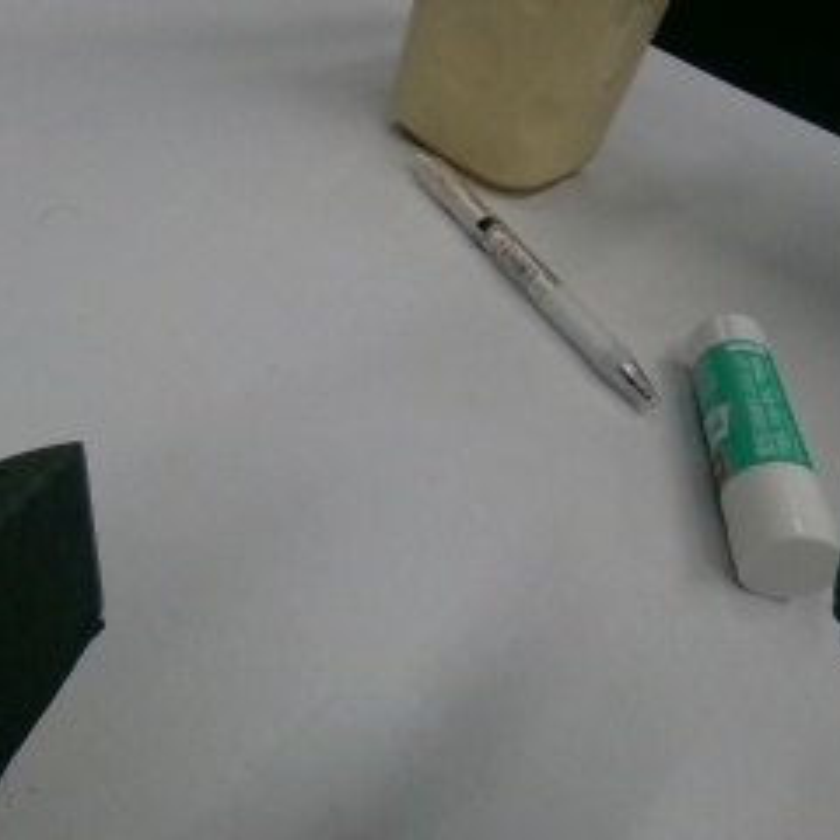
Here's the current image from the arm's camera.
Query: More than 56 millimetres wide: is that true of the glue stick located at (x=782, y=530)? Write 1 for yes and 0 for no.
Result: 0
